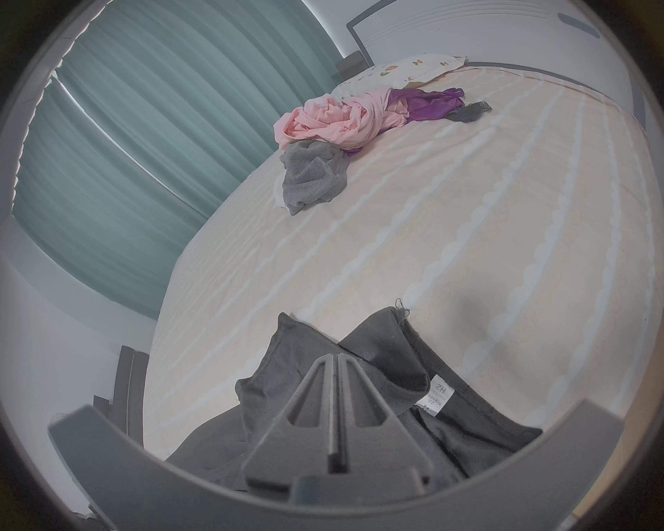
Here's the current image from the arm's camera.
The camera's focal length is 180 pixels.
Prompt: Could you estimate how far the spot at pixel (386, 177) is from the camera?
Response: 26.7 cm

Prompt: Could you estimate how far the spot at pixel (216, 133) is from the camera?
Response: 96.4 cm

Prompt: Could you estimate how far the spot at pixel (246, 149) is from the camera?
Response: 112.7 cm

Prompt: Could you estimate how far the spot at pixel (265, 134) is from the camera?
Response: 111.8 cm

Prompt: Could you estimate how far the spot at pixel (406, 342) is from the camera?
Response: 13.2 cm

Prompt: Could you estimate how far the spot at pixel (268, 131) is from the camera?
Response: 111.4 cm

